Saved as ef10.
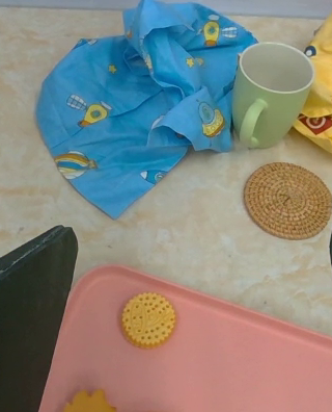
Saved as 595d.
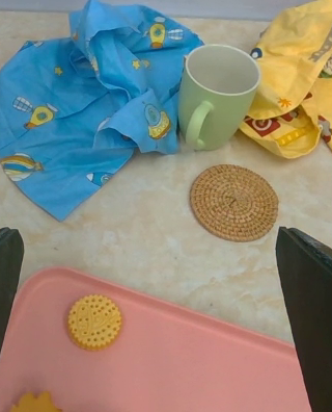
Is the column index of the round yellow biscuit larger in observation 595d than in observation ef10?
No.
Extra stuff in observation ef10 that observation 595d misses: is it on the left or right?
Left.
